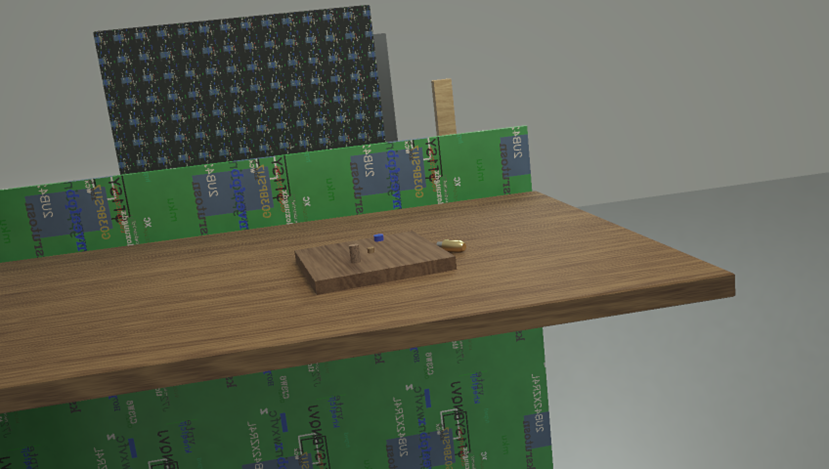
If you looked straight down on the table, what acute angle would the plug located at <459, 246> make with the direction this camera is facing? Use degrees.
53°

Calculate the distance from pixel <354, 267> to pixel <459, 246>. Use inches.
7.0 in

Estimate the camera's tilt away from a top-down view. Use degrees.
78°

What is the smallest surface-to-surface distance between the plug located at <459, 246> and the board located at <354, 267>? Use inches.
0.4 in

